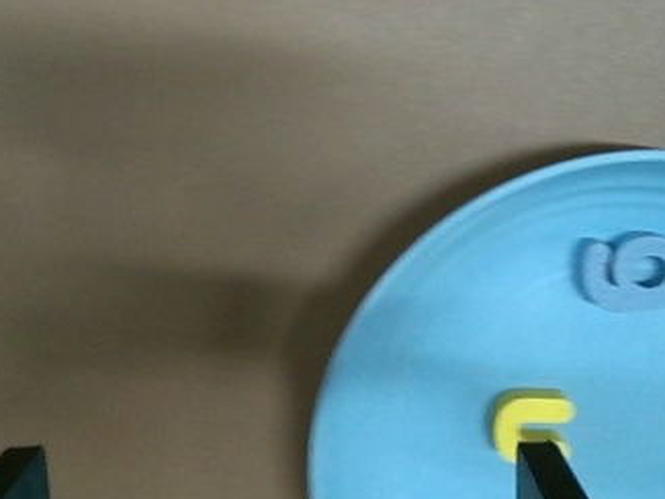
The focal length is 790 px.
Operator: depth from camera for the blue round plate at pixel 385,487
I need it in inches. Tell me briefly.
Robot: Close to 10.3in.
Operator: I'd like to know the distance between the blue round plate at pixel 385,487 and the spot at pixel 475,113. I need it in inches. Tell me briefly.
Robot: Looks like 4.8in.
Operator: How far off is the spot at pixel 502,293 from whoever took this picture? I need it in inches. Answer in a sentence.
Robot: It's 9.9in away.
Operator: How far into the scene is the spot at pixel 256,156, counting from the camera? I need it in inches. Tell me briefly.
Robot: 9.7in, roughly.
